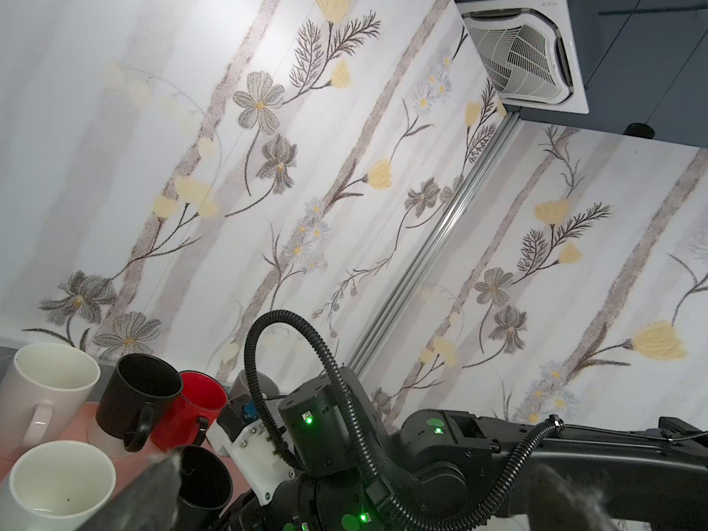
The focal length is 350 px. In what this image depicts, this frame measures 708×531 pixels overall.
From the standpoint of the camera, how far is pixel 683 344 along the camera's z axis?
2.095 ft

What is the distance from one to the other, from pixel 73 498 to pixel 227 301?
44.0 centimetres

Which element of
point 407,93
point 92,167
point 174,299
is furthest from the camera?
point 407,93

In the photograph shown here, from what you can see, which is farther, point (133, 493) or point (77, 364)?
point (77, 364)

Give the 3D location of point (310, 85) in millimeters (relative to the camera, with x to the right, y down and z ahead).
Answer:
(-83, -322, 683)

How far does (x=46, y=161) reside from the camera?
498 mm

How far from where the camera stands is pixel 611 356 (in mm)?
696

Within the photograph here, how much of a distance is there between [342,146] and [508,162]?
508 mm

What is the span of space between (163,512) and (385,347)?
0.966 m

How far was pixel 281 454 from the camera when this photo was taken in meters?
0.309

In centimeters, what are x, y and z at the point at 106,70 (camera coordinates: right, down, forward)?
(-35.1, -25.7, 50.1)

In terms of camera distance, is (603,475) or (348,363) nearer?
(603,475)

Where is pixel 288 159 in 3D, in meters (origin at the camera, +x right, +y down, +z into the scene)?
(-0.131, -0.198, 0.716)

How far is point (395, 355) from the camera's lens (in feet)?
3.266

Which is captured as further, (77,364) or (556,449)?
(77,364)

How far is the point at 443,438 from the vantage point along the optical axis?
0.885 feet

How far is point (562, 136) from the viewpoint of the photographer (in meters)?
0.925

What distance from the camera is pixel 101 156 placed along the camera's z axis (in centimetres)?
53.2

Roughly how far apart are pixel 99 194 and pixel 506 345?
2.797 ft

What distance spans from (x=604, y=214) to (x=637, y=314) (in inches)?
8.72

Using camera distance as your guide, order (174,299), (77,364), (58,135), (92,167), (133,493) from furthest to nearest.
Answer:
(174,299) → (92,167) → (58,135) → (77,364) → (133,493)

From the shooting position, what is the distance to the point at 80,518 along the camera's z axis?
0.287 m

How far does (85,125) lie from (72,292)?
0.250 meters
